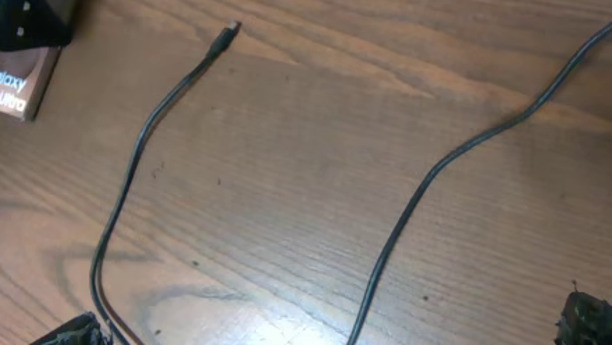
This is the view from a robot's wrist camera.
Query: hey which is further back, pixel <220, 68> or pixel <561, 0>
Use a full sentence.
Result: Between pixel <220, 68> and pixel <561, 0>, the one lying at greater depth is pixel <220, 68>.
Query: Please estimate how far pixel <392, 184> lies from pixel <523, 298>. In centimetres, please. Use a full sentence.
Result: The segment joining pixel <392, 184> and pixel <523, 298> has a length of 11.0 cm.
Query: Of the two, pixel <523, 298> and pixel <331, 163>, which is closest to the camera? Use a full sentence.
Result: In the comparison between pixel <523, 298> and pixel <331, 163>, the closer to the camera is pixel <523, 298>.
Query: How far is pixel <64, 302> to pixel <411, 98>, in centimetres? Use a full sentence.
Result: In the real scene, pixel <64, 302> and pixel <411, 98> are separated by 32.8 cm, point to point.
Query: How far do you reckon pixel <331, 163> is from pixel <561, 0>, in centimetres? Use a full sentence.
Result: The estimated distance from pixel <561, 0> to pixel <331, 163> is 19.2 cm.
